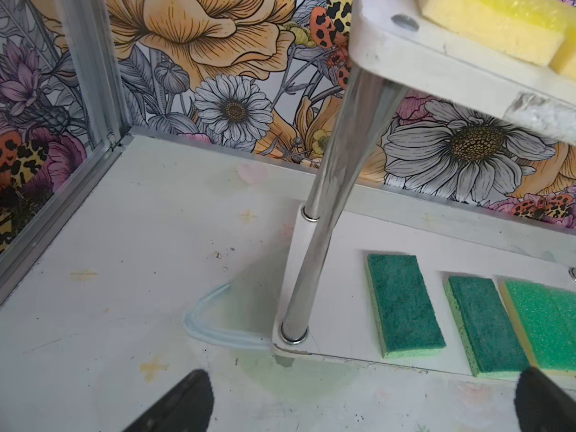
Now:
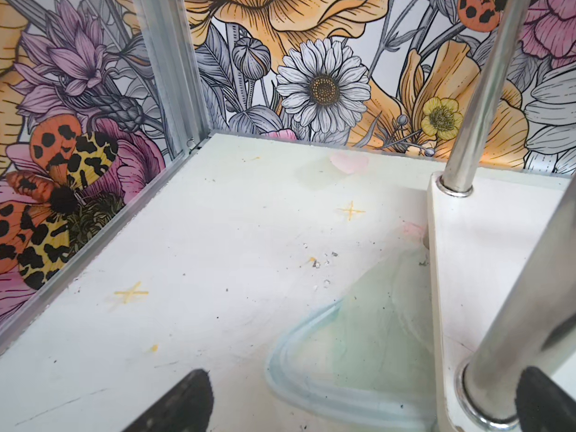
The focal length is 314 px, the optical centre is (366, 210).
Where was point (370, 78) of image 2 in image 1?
[273, 109]
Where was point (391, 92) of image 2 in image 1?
[289, 121]
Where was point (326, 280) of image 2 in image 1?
[224, 267]
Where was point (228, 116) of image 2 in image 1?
[148, 116]
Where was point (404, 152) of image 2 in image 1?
[299, 163]
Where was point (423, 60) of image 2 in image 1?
[313, 104]
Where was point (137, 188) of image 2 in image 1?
[63, 179]
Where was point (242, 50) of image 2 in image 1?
[164, 70]
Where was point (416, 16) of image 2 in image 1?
[308, 75]
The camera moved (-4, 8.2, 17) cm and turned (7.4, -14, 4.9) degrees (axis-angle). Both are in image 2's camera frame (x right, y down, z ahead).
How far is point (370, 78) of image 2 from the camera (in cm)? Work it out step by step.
Same point in image 1: (273, 109)
Lens distortion: small, but non-square pixels can throw off triangulation
Depth by eye ~ 41.9 cm
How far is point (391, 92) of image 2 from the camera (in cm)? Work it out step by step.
Same point in image 1: (289, 121)
Lens distortion: small, but non-square pixels can throw off triangulation
Depth by eye ~ 42.8 cm
